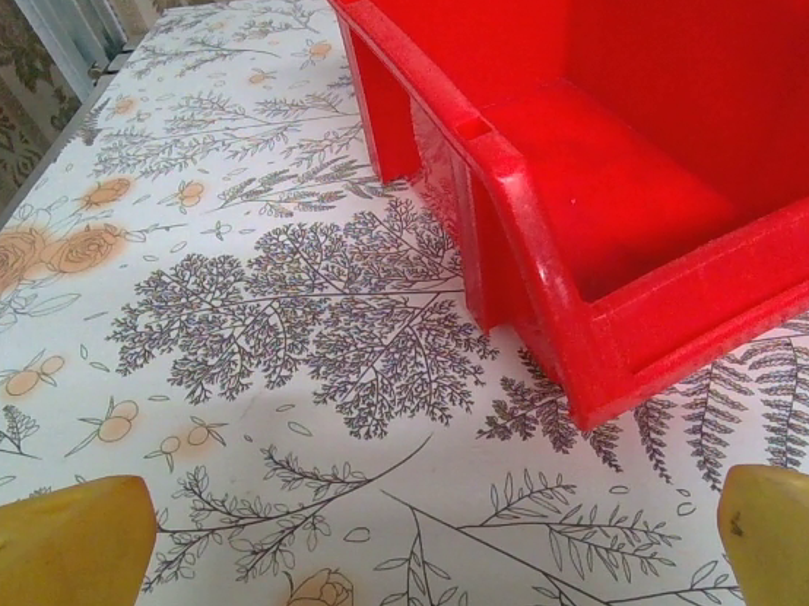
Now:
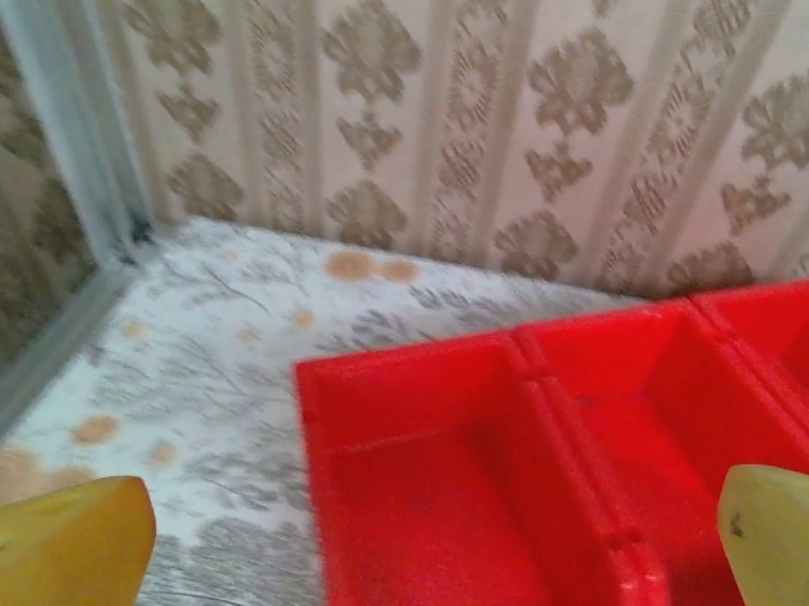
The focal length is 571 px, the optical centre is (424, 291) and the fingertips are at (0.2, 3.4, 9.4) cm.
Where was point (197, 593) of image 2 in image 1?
[271, 296]
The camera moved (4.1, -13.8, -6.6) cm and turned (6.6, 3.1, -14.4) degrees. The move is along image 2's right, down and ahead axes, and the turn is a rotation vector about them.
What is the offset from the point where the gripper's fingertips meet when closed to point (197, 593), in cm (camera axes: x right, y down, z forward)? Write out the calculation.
In image 1: (271, 296)
Lens distortion: small
Without the rotation = (271, 296) rotated by (-6.6, -3.1, 14.4) degrees = (232, 319)
Parallax in y = 319 − 593 = -274 px
Pixels from centre = 319 − 291 = 28 px
Depth = (focal length × move down − pixels from centre × move ahead) / parallax = (571 × (-13.8) − 28 × (-6.6)) / (-274) = (-7879.8 − (-184.8)) / (-274) = -7695 / (-274) = 28.1 cm
Right of the camera ≈ -11.3 cm
Down from the camera ≈ 15.1 cm
Offset = (right, down, depth) − fingertips = (-11.3, 15.1, 28.1) − (0.2, 3.4, 9.4) = (-11.5, 11.7, 18.7) cm
Between the fingers? no
